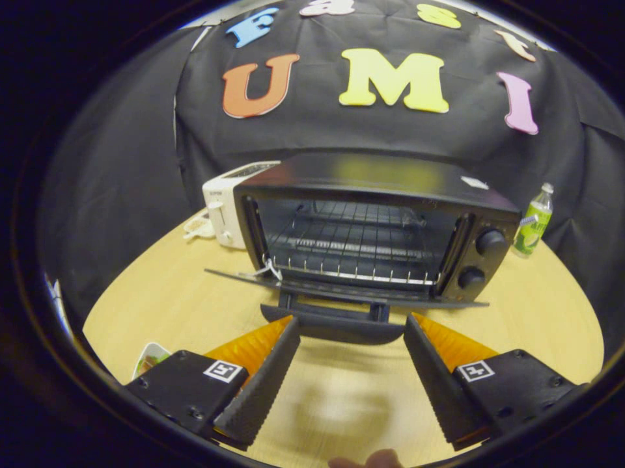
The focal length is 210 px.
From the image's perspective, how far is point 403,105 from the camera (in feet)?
1.611

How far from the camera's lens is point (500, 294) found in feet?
0.786

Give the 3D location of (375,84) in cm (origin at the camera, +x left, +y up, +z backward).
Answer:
(-16.6, 55.5, -47.5)

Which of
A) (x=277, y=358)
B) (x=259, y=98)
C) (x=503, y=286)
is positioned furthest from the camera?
(x=259, y=98)

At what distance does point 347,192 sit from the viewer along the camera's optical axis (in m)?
0.198

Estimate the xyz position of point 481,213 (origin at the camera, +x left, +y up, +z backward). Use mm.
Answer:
(-170, 26, -162)

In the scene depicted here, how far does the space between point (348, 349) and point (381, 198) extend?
0.701 feet

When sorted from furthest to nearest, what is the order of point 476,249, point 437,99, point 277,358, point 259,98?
1. point 259,98
2. point 437,99
3. point 476,249
4. point 277,358

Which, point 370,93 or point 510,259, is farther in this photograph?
point 370,93

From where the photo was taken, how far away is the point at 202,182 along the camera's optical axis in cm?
75.1

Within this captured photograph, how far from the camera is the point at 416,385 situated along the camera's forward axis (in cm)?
15.8

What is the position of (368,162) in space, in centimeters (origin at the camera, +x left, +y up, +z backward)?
(-8.7, 13.6, -31.5)

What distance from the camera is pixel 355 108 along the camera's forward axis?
536 millimetres

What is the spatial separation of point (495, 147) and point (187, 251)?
39.36 inches

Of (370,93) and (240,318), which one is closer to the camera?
(240,318)

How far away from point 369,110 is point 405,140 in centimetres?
16.2

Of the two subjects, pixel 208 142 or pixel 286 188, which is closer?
pixel 286 188

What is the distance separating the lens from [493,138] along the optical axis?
43.2cm

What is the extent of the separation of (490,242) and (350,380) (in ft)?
0.791

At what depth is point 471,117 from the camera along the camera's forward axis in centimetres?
43.0

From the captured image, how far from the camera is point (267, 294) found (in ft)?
1.080

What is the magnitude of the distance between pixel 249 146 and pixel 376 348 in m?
0.751

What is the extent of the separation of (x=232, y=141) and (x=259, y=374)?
80.0 centimetres
